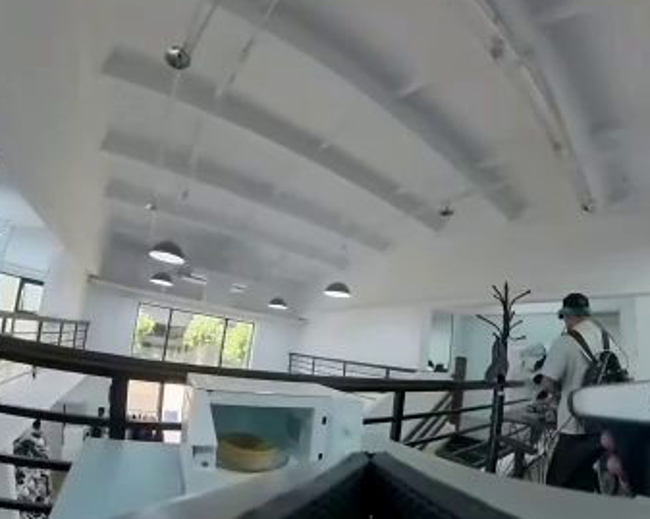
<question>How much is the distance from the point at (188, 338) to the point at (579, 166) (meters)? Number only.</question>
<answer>7.03</answer>
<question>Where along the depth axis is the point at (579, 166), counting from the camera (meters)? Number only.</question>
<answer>2.64</answer>
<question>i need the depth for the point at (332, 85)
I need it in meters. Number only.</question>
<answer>2.97</answer>
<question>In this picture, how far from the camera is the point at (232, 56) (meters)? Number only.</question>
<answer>2.69</answer>
